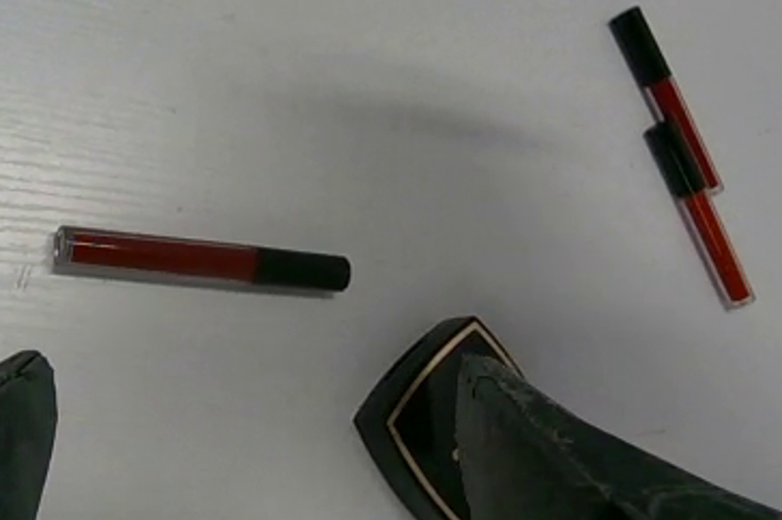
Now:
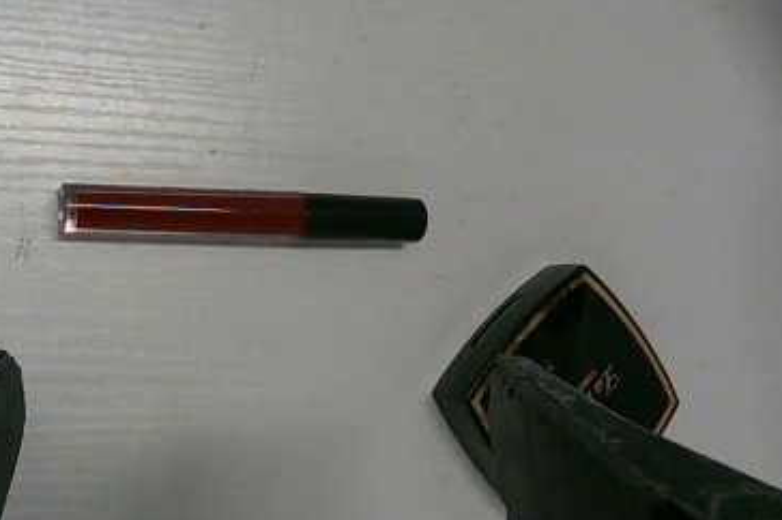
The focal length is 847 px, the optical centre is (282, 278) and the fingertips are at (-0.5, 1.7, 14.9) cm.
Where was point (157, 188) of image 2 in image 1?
[137, 234]
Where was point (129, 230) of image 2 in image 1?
[113, 268]
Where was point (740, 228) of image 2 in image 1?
[595, 298]
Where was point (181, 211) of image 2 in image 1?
[155, 254]
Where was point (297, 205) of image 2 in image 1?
[249, 255]
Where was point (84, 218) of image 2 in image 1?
[78, 254]
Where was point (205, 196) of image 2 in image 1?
[175, 243]
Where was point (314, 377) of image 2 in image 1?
[258, 400]
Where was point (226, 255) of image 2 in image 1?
[188, 295]
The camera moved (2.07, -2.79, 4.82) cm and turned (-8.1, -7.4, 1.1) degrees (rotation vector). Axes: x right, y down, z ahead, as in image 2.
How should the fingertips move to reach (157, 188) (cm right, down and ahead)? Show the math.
Same point in image 1: (137, 234)
Lens distortion: small
Corrected for the turn = (137, 234) rotated by (8.1, 7.4, -1.1) degrees = (244, 115)
Parallax in x = 244 - 157 = 87 px
Pixels from centre = 244 - 282 = -38 px
Depth = (focal length × move right - pixels from centre × move ahead) / parallax = (847 × 2.07 - (-38) × 4.82) / 87 = (1753.29 - (-183.16)) / 87 = 1936.45 / 87 = 22.3 cm
Right of the camera = (x - centre x) × depth / focal length = (157 - 282) × 22.3 / 847 = -3.3 cm
Down from the camera = (y - centre y) × depth / focal length = (188 - 278) × 22.3 / 847 = -2.4 cm
From the fingertips = (right, down, depth) - fingertips = (-3.3, -2.4, 22.3) - (-0.5, 1.7, 14.9) = (-2.8, -4.1, 7.4) cm
Between the fingers? no
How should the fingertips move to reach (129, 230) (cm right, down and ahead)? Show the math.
Same point in image 1: (113, 268)
Lens distortion: small
Corrected for the turn = (113, 268) rotated by (8.1, 7.4, -1.1) degrees = (222, 150)
Parallax in x = 222 - 129 = 93 px
Pixels from centre = 222 - 282 = -60 px
Depth = (focal length × move right - pixels from centre × move ahead) / parallax = (847 × 2.07 - (-60) × 4.82) / 93 = (1753.29 - (-289.2)) / 93 = 2042.49 / 93 = 22.0 cm
Right of the camera = (x - centre x) × depth / focal length = (129 - 282) × 22.0 / 847 = -4.0 cm
Down from the camera = (y - centre y) × depth / focal length = (230 - 278) × 22.0 / 847 = -1.2 cm
From the fingertips = (right, down, depth) - fingertips = (-4.0, -1.2, 22.0) - (-0.5, 1.7, 14.9) = (-3.5, -2.9, 7.1) cm
Between the fingers? no
